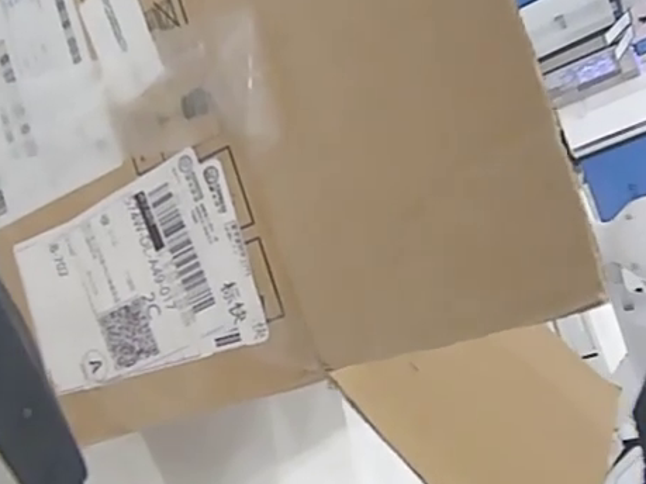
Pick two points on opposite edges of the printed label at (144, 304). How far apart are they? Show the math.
True span ≈ 7.7 cm
Edges: (114, 196), (163, 368)
Apparent span = √((163 − 114)² + (368 − 196)²) = 179 px
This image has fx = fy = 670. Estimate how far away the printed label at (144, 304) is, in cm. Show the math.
Depth = focal length × true span / apparent span = 670 × 7.7 / 179 = 28.8 cm
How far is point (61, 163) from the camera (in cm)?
30.1
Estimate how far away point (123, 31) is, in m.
0.277
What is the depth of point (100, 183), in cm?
29.2
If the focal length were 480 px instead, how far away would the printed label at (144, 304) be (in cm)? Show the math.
Depth = focal length × true span / apparent span = 480 × 7.7 / 179 = 20.6 cm
